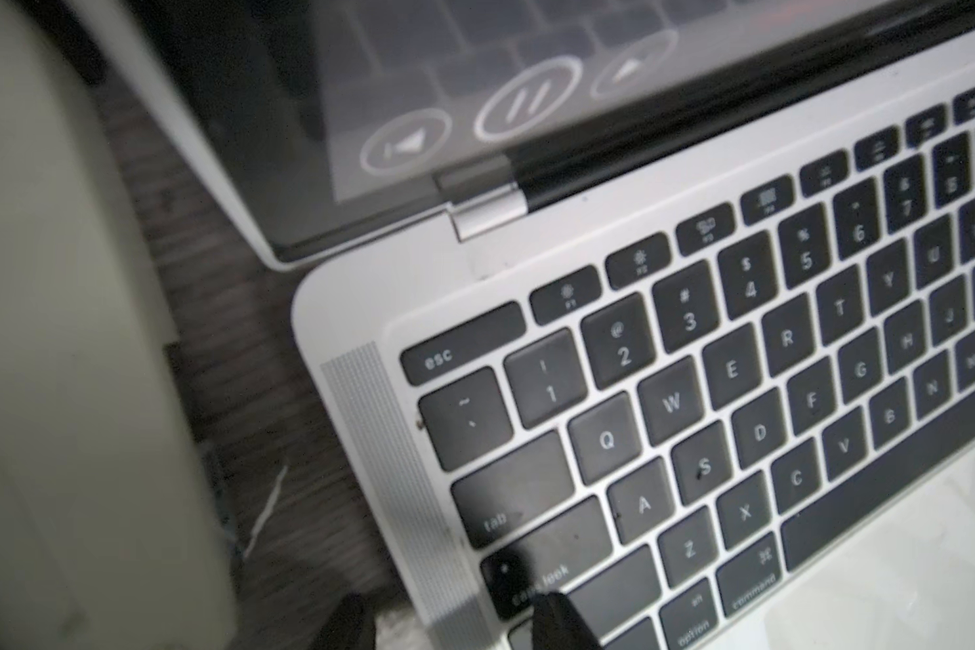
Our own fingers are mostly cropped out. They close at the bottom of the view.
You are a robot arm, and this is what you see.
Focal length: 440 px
<question>Which way, up or down in the wrist camera picture, should the jaws move so they point straight at the keyboard @ (856, 332)?</question>
<answer>up</answer>
<question>Need depth of the keyboard @ (856, 332) from the camera. Roughly is fine.</question>
<answer>12 centimeters</answer>
<question>You're looking through the wrist camera. How would you move to aim straight at the laptop @ (681, 330)? Roughly is fine.</question>
<answer>5 centimeters to the right and 5 centimeters up</answer>
<question>What is the projected distance from the fingertips to the laptop @ (681, 330) along the approach direction? Roughly is fine.</question>
<answer>3 centimeters</answer>
<question>left or right of the jaws: the keyboard @ (856, 332)</question>
<answer>right</answer>
